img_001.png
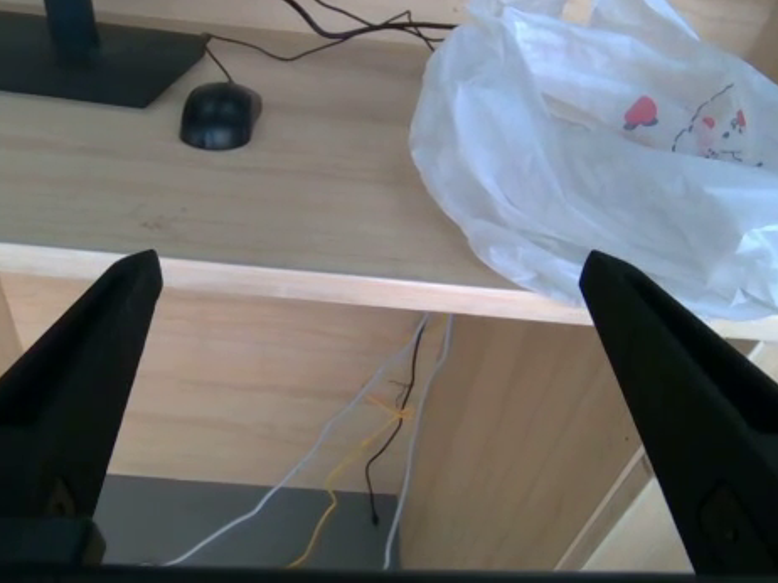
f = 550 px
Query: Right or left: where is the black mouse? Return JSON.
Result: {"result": "left"}
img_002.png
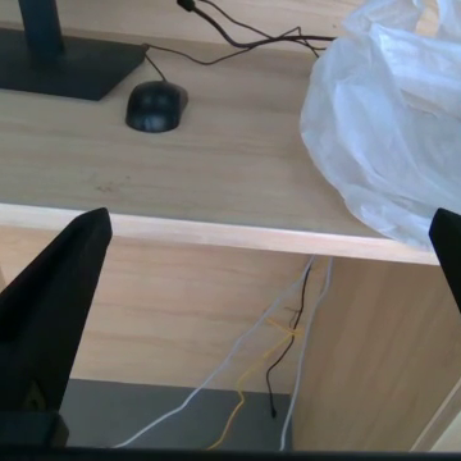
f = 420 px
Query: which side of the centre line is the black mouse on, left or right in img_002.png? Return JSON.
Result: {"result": "left"}
